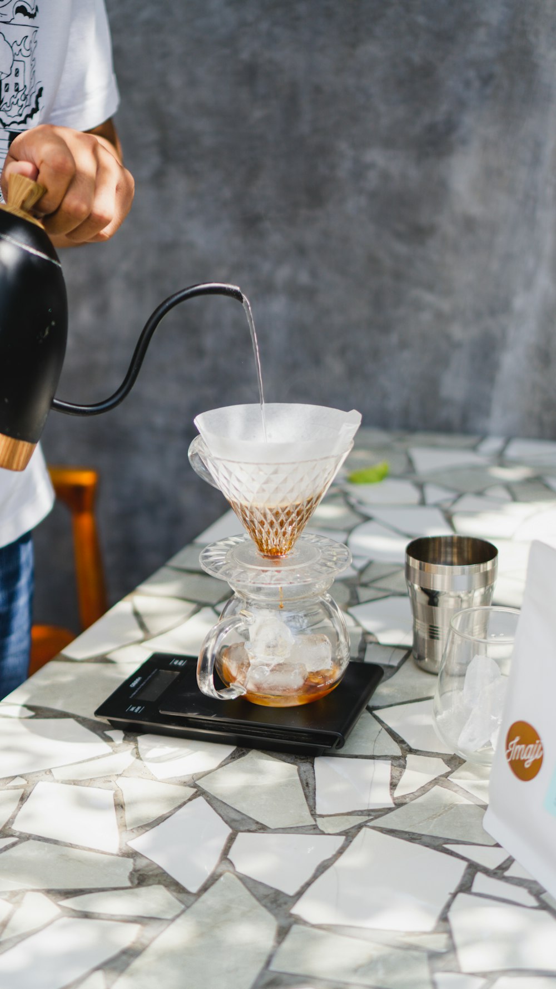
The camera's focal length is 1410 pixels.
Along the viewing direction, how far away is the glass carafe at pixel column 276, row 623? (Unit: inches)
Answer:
38.2 inches
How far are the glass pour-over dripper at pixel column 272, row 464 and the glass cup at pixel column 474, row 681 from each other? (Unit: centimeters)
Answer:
19.9 centimeters
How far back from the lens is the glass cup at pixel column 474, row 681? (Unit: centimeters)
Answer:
94.0 centimeters
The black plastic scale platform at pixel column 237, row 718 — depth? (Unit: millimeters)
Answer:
968 millimeters
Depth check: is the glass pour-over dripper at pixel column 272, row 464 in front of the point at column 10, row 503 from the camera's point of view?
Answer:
Yes
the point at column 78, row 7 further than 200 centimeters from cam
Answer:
No
